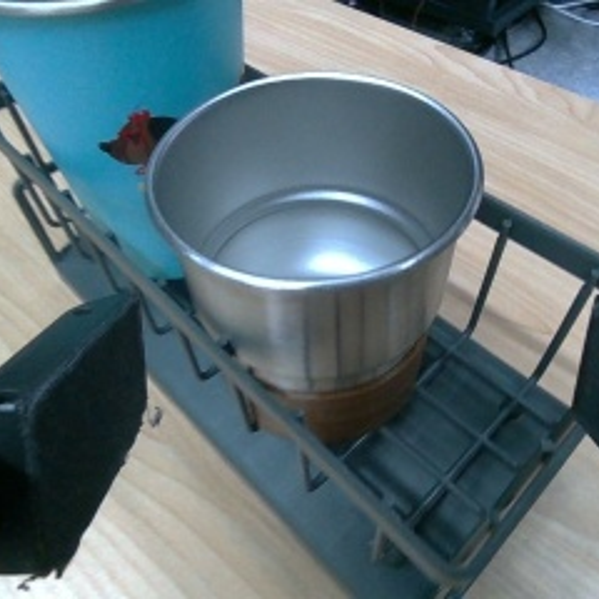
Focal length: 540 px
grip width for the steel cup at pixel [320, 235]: 7 cm
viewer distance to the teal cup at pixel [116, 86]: 14 cm
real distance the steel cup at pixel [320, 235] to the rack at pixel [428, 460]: 8 cm
